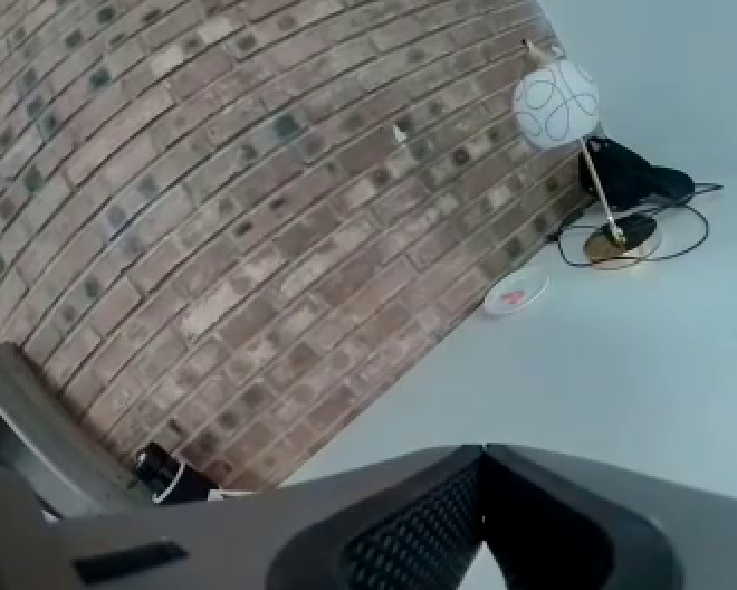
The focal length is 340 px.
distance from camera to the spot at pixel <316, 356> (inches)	27
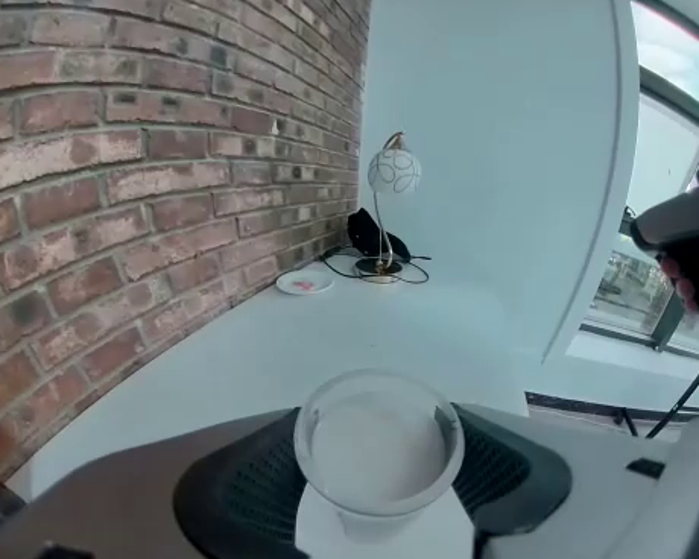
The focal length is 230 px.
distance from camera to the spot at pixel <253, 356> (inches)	14
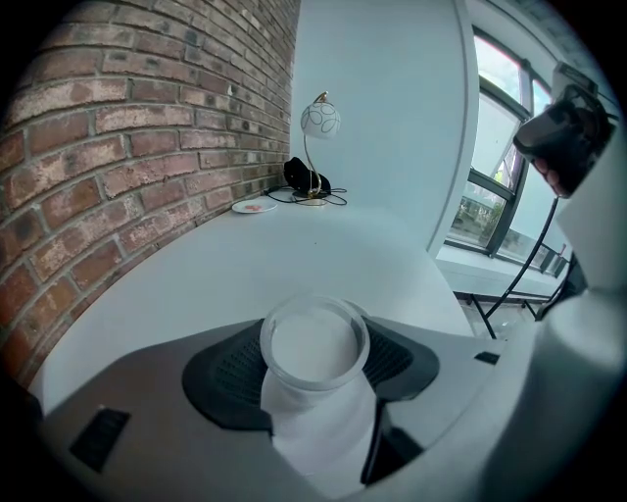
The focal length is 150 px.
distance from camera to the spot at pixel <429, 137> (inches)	24
